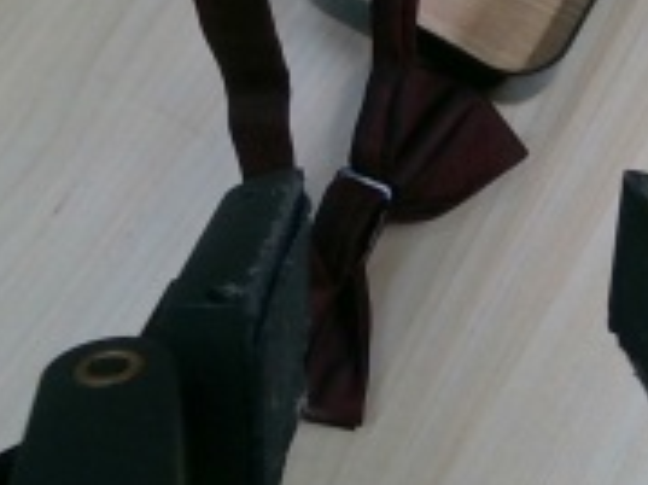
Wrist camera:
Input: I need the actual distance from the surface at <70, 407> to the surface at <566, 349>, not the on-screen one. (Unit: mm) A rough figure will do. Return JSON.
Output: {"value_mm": 205}
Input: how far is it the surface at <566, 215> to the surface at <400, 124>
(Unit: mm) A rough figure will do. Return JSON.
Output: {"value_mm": 62}
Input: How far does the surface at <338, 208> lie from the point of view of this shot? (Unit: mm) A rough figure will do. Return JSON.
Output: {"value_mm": 243}
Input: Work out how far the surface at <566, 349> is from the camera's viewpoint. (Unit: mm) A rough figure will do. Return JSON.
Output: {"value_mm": 246}
